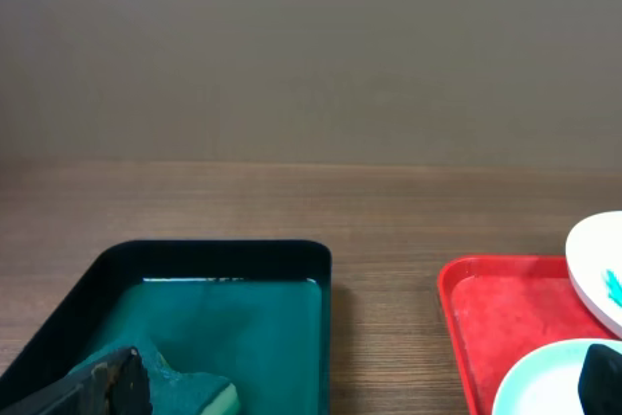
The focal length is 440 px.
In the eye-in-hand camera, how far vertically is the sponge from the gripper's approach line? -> 12.6 centimeters down
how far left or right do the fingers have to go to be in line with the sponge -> 9.6 centimeters to the left
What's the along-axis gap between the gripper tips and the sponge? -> 10.3 centimeters
